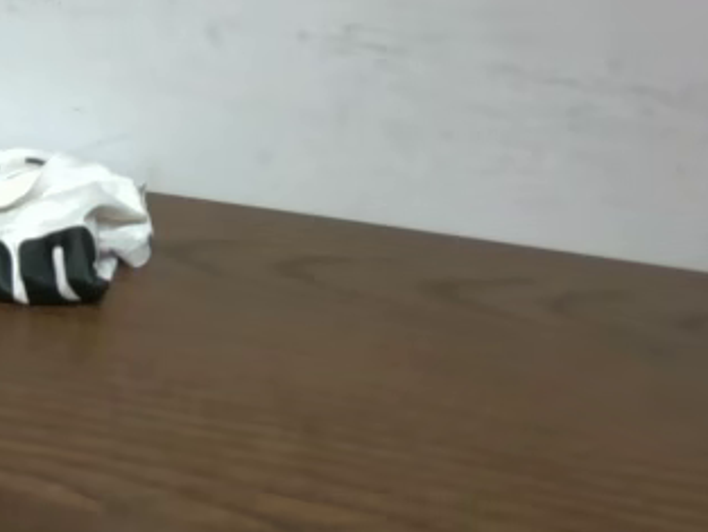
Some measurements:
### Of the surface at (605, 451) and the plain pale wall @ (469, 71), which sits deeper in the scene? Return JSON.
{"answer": "plain pale wall @ (469, 71)"}

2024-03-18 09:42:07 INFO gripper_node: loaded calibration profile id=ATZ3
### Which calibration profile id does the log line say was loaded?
ATZ3

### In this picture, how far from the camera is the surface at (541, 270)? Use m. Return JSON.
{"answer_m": 0.627}

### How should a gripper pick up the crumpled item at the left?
Gently, with a light pinch

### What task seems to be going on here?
No task is clear from the photo, which just shows a crumpled item on a mostly bare surface.

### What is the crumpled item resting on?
It is resting on a brown wood-grain surface.

